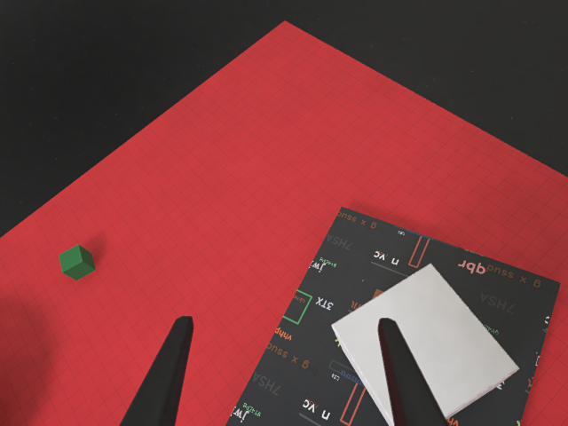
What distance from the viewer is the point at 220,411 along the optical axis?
27.3 centimetres

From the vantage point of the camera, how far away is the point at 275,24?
170.3 cm

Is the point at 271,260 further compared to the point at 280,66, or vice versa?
the point at 280,66

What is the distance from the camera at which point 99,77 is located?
5.860 feet

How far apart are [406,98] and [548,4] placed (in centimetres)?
144.7

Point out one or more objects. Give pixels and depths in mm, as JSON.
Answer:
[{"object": "book", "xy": [356, 274], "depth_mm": 288}, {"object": "block", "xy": [76, 263], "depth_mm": 335}, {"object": "cube", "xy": [432, 340], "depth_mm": 200}]

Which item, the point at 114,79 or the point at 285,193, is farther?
the point at 114,79

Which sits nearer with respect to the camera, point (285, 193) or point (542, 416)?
point (542, 416)

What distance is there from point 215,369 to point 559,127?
1266 mm

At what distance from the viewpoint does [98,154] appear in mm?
1555

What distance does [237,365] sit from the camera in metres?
0.285

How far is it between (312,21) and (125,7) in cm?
95.4

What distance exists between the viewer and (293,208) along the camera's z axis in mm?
337

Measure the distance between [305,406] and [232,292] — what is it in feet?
0.314

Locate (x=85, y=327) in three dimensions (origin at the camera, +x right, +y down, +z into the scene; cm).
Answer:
(-15.0, 8.7, 32.5)

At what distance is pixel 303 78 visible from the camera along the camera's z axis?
406mm

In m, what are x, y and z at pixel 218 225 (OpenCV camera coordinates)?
(-0.052, 0.010, 0.344)

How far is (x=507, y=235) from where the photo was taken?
11.35 inches
